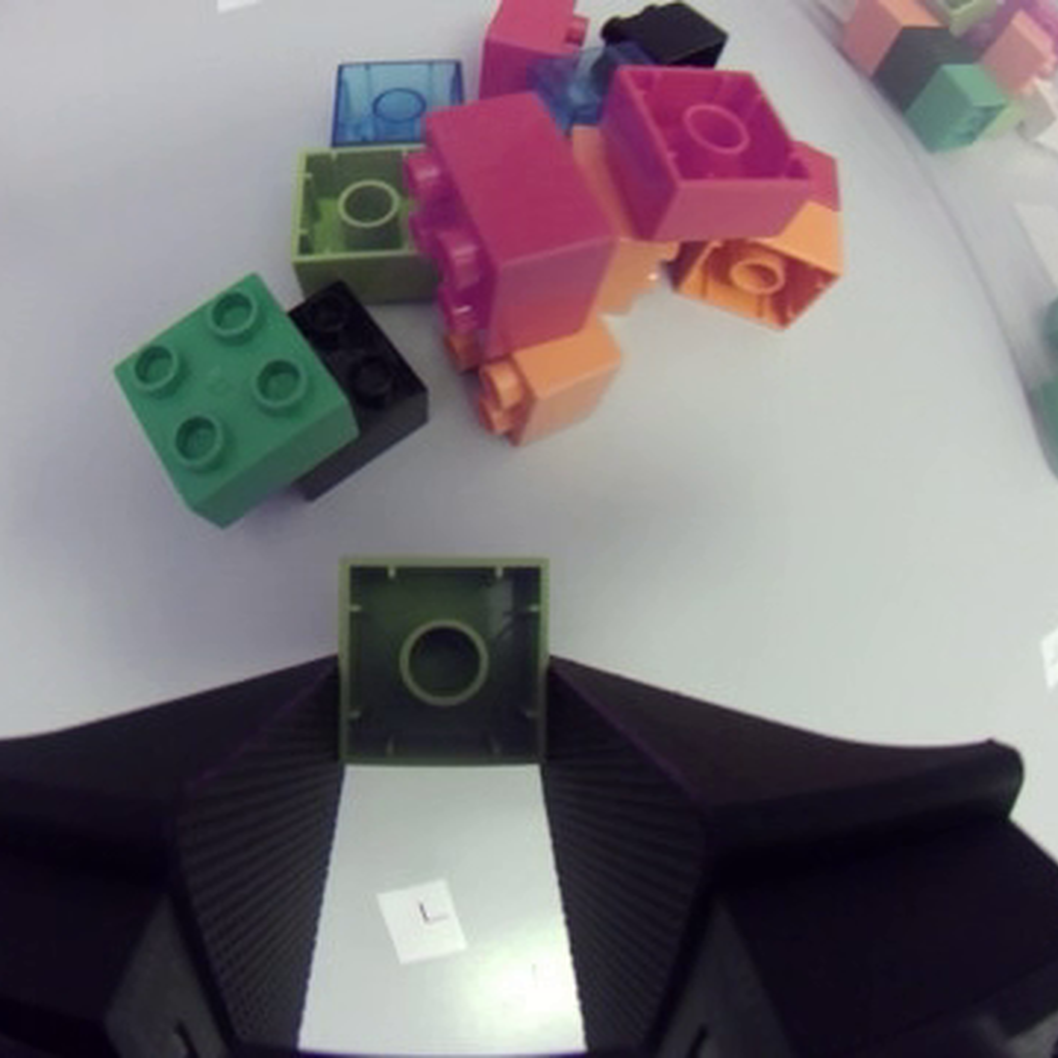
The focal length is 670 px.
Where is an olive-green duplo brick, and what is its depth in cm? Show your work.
Location: (442, 659)
Opposite edges: (339, 661), (545, 661)
Size in pixels = 545 − 339 = 206 px
Actual size ≈ 3.0 cm
Distance from the camera = focal length × actual size / size in pixels = 670 × 3.0 / 206 = 9.8 cm
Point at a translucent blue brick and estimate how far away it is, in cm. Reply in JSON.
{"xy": [392, 92], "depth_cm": 14.2}
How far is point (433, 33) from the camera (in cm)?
17.5
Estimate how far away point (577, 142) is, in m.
0.128
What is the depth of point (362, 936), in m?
0.119
